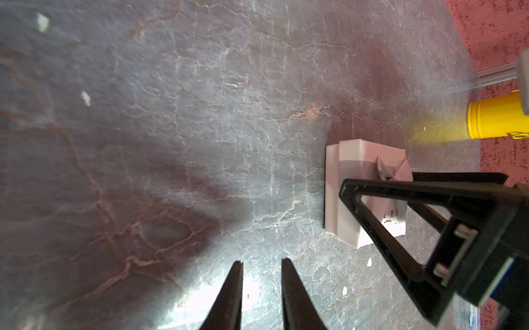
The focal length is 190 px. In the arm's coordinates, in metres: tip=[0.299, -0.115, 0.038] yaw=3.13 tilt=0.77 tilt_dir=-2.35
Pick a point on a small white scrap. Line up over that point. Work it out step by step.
Small white scrap: pixel (43, 21)
Going straight down, the gripper lands at: (238, 250)
Offset right in the image ~ -0.088 m
Offset up in the image ~ 0.103 m
Image right, in the arm's axes = (cos(yaw), sin(yaw)) = (cos(3.13), sin(3.13)) = (-1.000, 0.012)
Image up, in the arm's axes = (-sin(yaw), cos(yaw)) = (-0.012, -1.000)
Move = offset right * image right + offset up * image up = -0.088 * (-1.000, 0.012) + 0.103 * (-0.012, -1.000) = (0.087, -0.104) m
New position = tip + move = (0.299, -0.115) + (0.087, -0.104) = (0.386, -0.219) m
Distance to move = sqrt(0.087**2 + (-0.104)**2) = 0.136 m
Lined up to begin with (within 0.02 m)? 0.136 >= 0.02, so no
